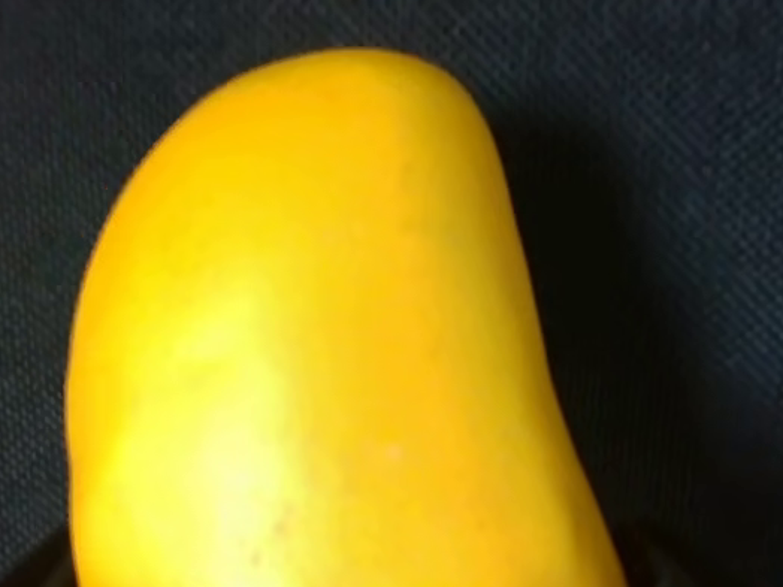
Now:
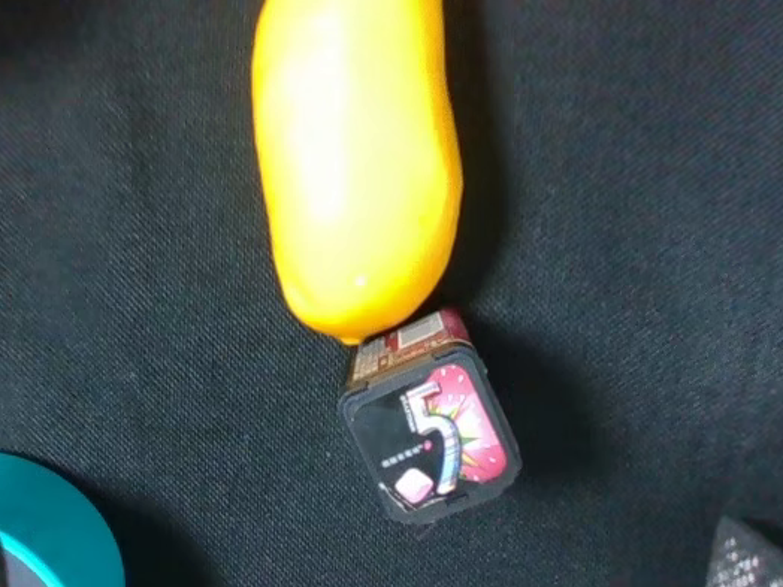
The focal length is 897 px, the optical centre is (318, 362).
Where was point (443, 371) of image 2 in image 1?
out of view
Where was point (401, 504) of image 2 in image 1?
out of view
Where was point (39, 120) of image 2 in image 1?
out of view
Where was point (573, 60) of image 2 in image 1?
[741, 302]
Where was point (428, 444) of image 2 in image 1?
out of view
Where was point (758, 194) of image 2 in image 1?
out of view
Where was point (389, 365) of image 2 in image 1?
out of view
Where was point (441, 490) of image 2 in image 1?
out of view
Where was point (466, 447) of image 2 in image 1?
out of view
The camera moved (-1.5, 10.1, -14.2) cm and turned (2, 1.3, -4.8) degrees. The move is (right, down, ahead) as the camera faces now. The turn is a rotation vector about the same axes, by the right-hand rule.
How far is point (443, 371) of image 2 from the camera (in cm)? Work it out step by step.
Same point in image 1: out of view, so can't triangulate
Estimated depth: about 24.7 cm
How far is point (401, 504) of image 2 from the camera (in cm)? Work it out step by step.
Same point in image 1: out of view, so can't triangulate
Estimated depth: about 25.5 cm
